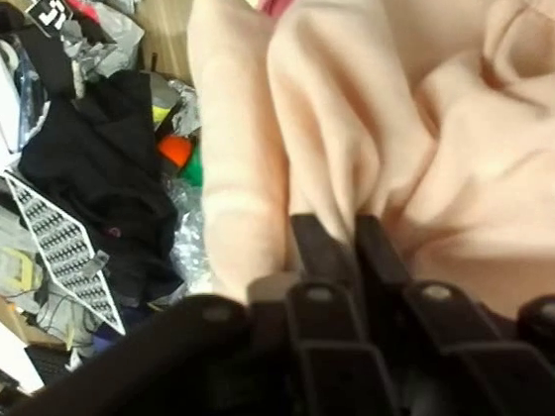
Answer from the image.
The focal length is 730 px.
camera to pixel (153, 190) distance pls
[cm] Format: JSON Answer: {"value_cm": 101.8}
Estimate how far from the lens pixel (90, 338) is. [cm] Format: JSON Answer: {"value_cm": 145.2}
Could you estimate how far pixel (299, 266) is from the camera (cm)? Format: JSON Answer: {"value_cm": 15.0}
